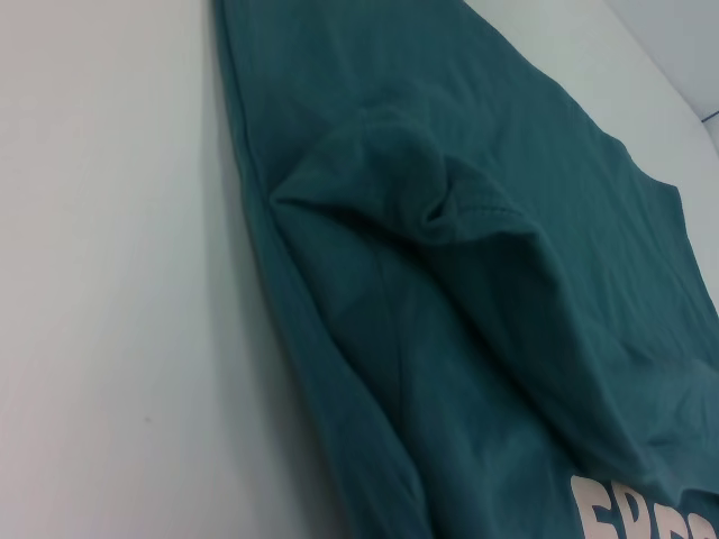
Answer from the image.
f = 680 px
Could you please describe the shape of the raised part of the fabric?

It is a long, uneven fold that bunches up into a ridge.

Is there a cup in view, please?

No, there isn't.

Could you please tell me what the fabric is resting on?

The fabric is lying on a pale, flat surface.

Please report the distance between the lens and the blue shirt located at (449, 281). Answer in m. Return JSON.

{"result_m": 0.270}

